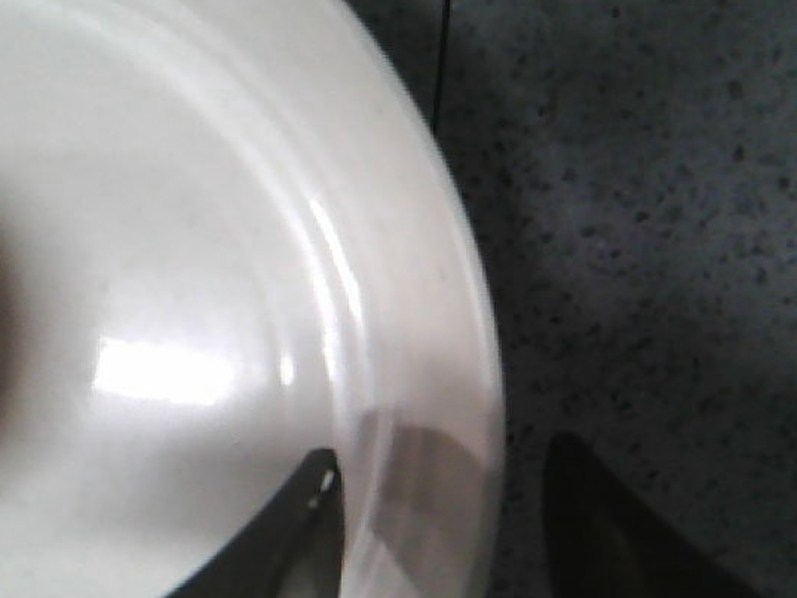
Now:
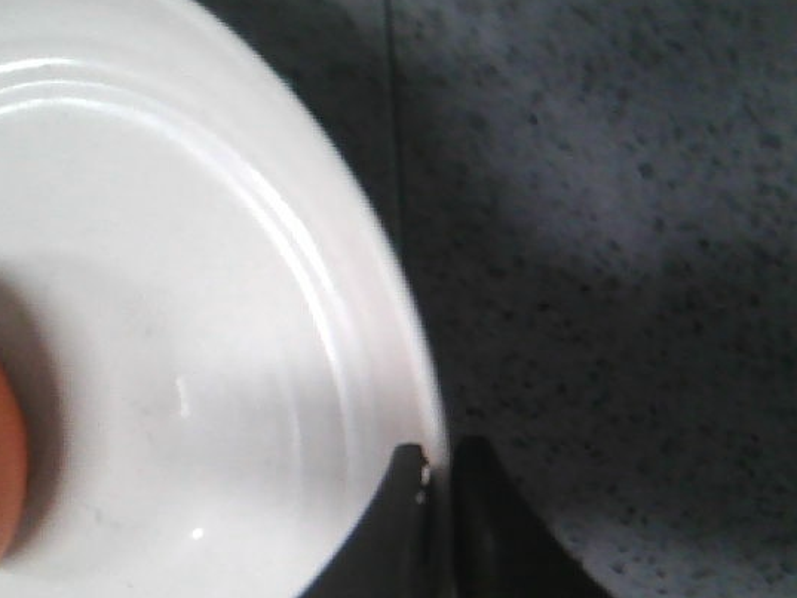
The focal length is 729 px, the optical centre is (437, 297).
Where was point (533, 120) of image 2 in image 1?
[613, 4]
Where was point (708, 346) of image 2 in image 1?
[773, 296]
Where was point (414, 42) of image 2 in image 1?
out of view
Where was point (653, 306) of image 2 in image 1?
[719, 243]
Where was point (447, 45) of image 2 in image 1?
out of view
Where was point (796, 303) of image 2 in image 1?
out of view
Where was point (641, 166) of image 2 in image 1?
[730, 78]
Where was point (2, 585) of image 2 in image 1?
out of view
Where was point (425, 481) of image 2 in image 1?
on the gripper
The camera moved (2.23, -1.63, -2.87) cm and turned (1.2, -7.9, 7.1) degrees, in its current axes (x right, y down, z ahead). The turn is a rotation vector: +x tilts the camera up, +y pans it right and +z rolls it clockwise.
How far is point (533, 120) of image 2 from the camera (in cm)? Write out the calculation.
Same point in image 1: (613, 4)
Lens distortion: small
Corrected for the turn = (613, 4) rotated by (-1.2, 7.9, -7.1) degrees = (683, -16)
Disparity in x = 683 − 533 = 150 px
Pixels from centre = 683 − 437 = 246 px
Depth = (focal length × move right − pixels from centre × move ahead) ÷ disparity = (729 × 2.23 − 246 × (-2.87)) ÷ 150 = (1625.67 − (-706.02)) ÷ 150 = 2331.69 ÷ 150 = 15.5 cm
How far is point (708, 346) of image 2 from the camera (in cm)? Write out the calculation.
Same point in image 1: (773, 296)
Lens distortion: small
Corrected for the turn = (773, 296) rotated by (-1.2, 7.9, -7.1) degrees = (902, 260)
Disparity in x = 902 − 708 = 194 px
Pixels from centre = 902 − 437 = 465 px
Depth = (focal length × move right − pixels from centre × move ahead) ÷ disparity = (729 × 2.23 − 465 × (-2.87)) ÷ 194 = (1625.67 − (-1334.55)) ÷ 194 = 2960.22 ÷ 194 = 15.3 cm
